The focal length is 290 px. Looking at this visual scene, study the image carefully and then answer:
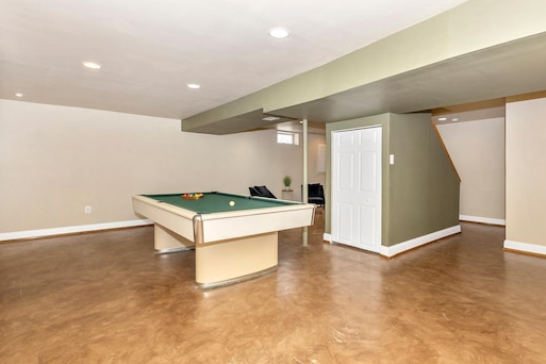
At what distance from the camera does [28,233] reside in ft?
17.8

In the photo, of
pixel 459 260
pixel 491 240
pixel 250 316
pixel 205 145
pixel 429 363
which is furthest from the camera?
pixel 205 145

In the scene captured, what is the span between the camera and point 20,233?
5372 mm

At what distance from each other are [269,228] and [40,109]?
512cm

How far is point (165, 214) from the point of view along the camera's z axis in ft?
10.6

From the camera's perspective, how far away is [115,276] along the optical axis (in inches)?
141

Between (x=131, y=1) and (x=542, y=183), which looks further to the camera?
(x=542, y=183)

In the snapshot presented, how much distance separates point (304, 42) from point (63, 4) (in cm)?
185

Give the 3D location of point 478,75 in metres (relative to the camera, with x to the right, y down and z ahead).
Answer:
(1.76, -0.92, 2.42)

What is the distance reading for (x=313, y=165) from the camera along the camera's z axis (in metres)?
9.58

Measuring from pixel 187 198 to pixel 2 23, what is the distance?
2.76 metres

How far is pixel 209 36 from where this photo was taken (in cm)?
260

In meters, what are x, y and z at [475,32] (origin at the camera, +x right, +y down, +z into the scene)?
(1.38, -1.02, 1.93)

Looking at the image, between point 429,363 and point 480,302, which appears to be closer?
point 429,363

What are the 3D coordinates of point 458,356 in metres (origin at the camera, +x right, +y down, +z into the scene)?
(1.24, 1.16, 1.91)

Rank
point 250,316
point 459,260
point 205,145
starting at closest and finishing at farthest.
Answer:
point 250,316
point 459,260
point 205,145

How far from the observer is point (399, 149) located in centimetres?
427

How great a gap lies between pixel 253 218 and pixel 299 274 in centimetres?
109

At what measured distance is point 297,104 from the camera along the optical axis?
11.9 feet

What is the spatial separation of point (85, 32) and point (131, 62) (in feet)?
2.32

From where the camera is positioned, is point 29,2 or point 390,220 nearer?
point 29,2

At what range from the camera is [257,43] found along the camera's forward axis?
2693 millimetres

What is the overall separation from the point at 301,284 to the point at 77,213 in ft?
16.1
